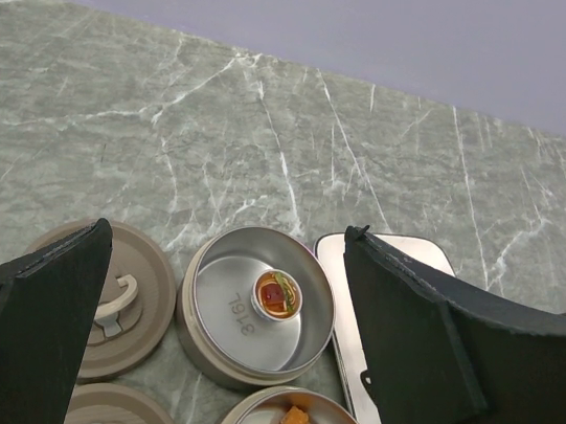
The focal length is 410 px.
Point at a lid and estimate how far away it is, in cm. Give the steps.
Position in the image: (133, 317)
Edge pixels: (119, 372), (148, 237)
Span in the image = sqrt((148 - 119)^2 + (372 - 237)^2) = 138 px
Physical span ≈ 10.0 cm
Depth = focal length * physical span / span in the image = 410 * 10.0 / 138 = 29.7 cm
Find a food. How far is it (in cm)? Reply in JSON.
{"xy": [298, 418], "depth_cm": 28.3}
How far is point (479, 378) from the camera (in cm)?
6.4
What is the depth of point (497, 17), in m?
0.528
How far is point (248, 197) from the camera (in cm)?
40.5
